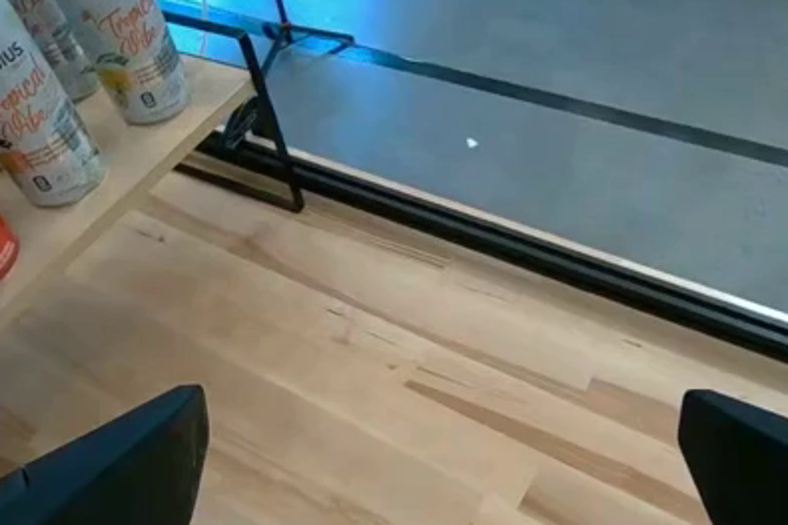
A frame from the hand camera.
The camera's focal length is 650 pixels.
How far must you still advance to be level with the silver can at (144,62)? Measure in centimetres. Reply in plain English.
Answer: Counting only the direction the gripper points, the silver can at (144,62) is ahead of the jaw tips by 36.5 cm.
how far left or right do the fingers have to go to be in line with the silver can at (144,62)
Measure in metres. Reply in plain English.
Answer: To line the gripper up with the silver can at (144,62), it needs to move 0.183 m to the left.
